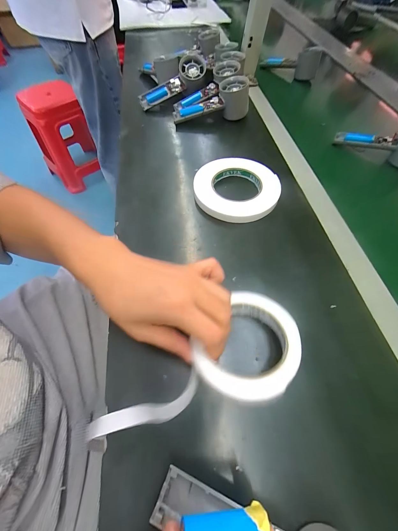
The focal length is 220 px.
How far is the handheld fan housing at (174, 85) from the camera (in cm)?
49.4
